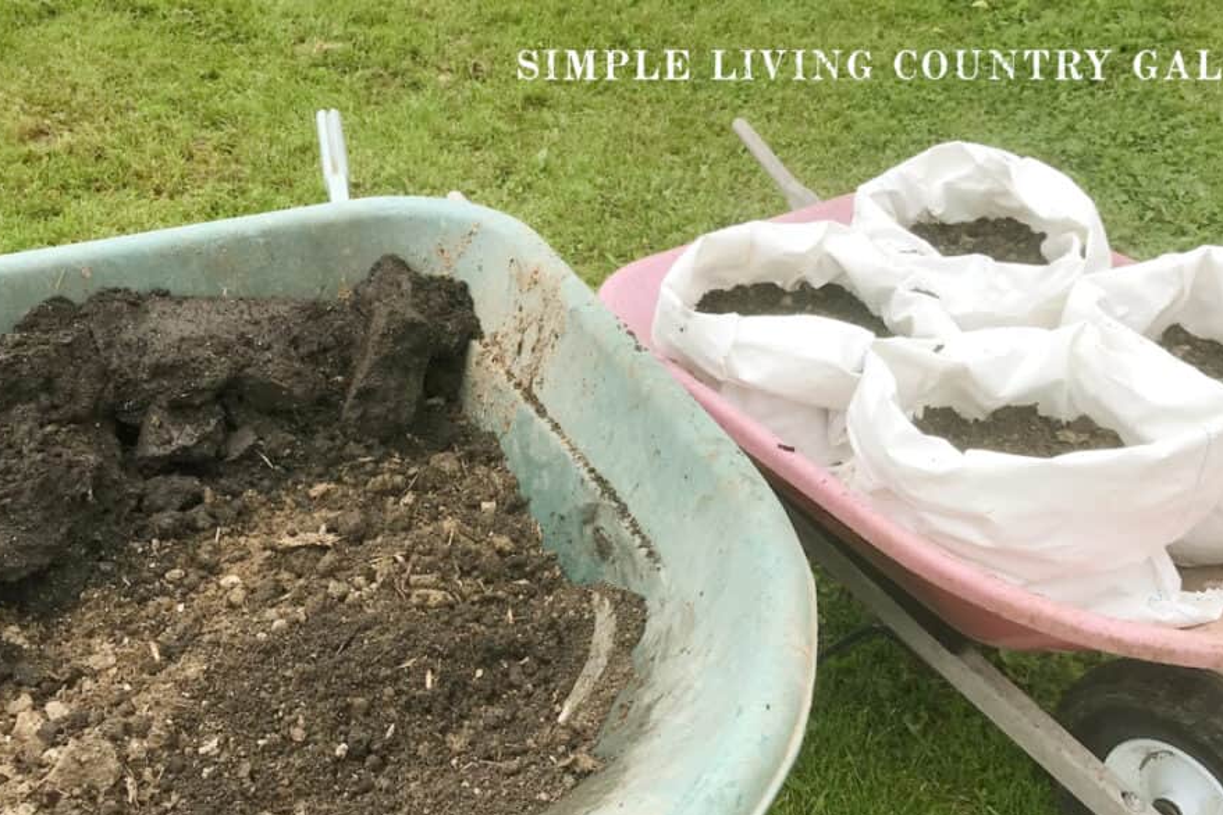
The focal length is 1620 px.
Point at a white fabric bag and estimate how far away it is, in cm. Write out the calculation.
Location: (1066, 494)
Opposite edges: (853, 401), (1212, 505)
Apparent span = sqrt((1212 - 853)^2 + (505 - 401)^2) = 374 px
Physical span: about 39.9 cm
Depth = focal length * physical span / apparent span = 1620 * 39.9 / 374 = 172.8 cm
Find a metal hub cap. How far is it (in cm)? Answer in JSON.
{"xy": [1183, 797], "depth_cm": 195.3}
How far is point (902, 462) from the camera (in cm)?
172.1
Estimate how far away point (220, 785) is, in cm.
166.9
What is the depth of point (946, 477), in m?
1.694
